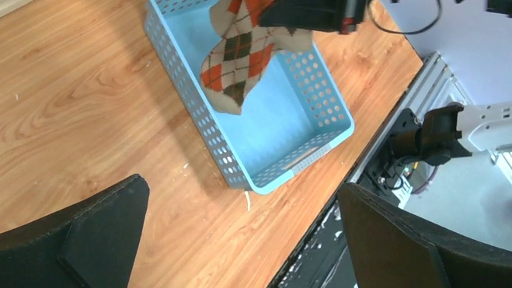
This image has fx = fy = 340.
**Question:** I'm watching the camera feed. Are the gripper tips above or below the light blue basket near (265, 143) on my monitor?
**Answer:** below

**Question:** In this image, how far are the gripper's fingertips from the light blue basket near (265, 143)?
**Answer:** 383mm

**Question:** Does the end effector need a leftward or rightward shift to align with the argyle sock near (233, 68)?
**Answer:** left

